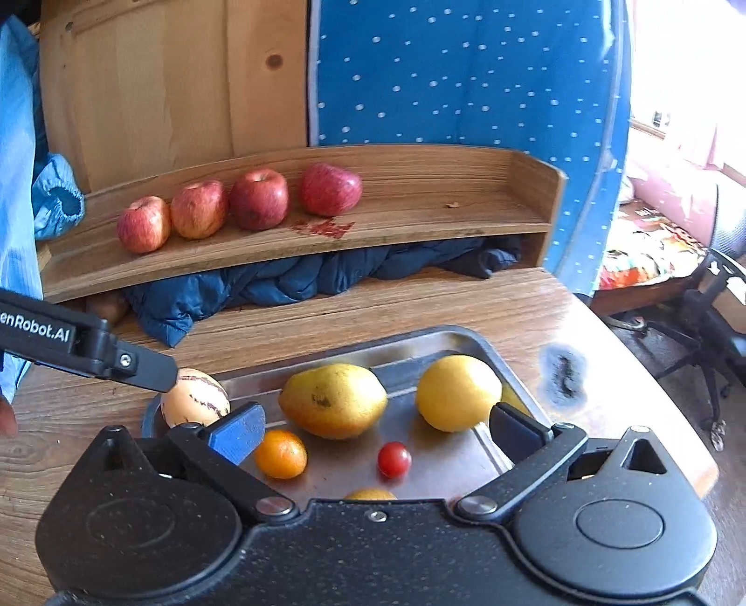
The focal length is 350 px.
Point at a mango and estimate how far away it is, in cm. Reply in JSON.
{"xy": [334, 401], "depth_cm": 21.7}
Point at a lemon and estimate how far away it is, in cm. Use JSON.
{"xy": [457, 392], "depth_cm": 22.5}
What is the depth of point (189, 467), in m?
0.070
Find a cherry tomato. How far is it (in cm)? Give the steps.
Location: (394, 459)
Opposite edges: (377, 460), (411, 460)
Size in pixels = 411 - 377 = 34 px
Real size ≈ 2.2 cm
Depth = focal length * real size / size in pixels = 350 * 2.2 / 34 = 22.6 cm
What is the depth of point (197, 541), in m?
0.042
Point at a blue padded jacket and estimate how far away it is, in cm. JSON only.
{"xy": [280, 280], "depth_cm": 35.3}
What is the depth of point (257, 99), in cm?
31.8
